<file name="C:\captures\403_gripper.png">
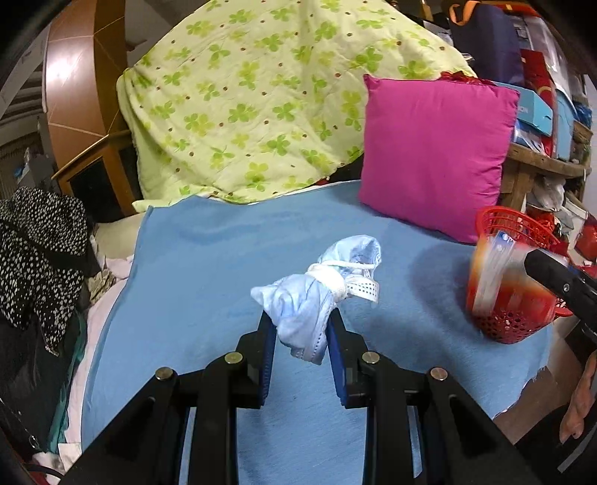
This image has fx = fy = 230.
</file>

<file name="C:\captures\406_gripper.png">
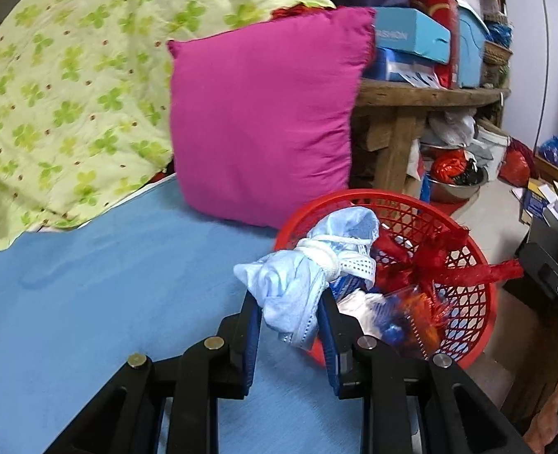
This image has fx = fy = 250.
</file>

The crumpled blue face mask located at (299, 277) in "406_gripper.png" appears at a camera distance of 9.9 centimeters.
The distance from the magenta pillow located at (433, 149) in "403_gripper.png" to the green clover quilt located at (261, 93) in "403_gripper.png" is 79.9 centimeters.
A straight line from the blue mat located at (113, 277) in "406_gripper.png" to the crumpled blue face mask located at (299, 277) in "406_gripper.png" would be 45.8 centimeters long.
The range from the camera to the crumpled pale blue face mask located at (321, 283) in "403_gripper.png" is 10.6 centimeters.
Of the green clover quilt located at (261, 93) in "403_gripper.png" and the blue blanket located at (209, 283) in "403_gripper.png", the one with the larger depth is the green clover quilt.
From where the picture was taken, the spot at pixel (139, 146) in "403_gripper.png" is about 79.5 centimeters away.
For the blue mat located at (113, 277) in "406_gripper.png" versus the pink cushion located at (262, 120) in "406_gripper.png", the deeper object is the blue mat.
